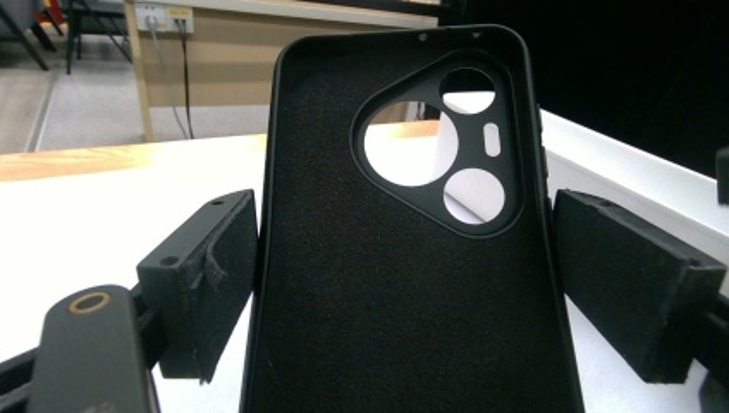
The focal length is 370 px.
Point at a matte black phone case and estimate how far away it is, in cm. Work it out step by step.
Location: (408, 322)
Edge pixels: (263, 217), (546, 219)
Span in the image = sqrt((546 - 263)^2 + (219 - 217)^2) = 283 px
Physical span: about 7.4 cm
Depth = focal length * physical span / span in the image = 370 * 7.4 / 283 = 9.7 cm
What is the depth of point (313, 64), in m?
0.113
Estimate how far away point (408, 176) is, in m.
0.420
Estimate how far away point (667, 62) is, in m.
0.822
